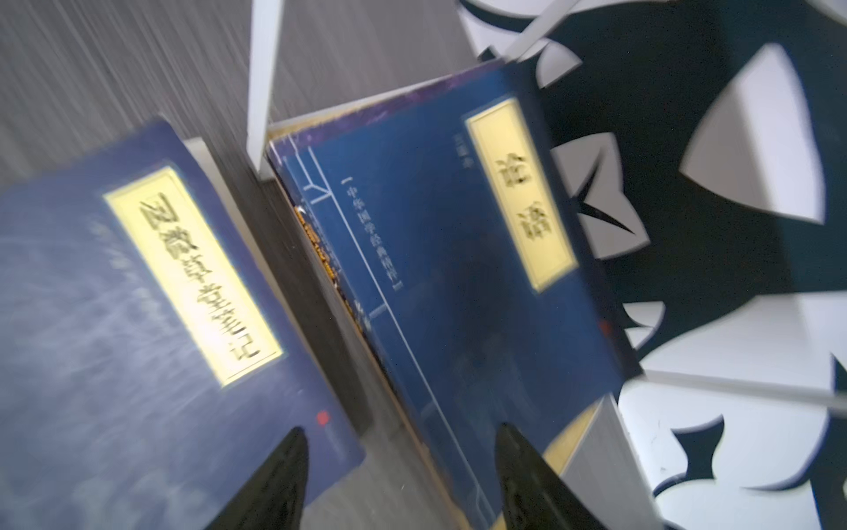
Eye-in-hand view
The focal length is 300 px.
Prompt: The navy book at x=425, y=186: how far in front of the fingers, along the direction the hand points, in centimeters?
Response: 8

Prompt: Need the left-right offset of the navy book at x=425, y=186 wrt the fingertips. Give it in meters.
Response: right: 0.01

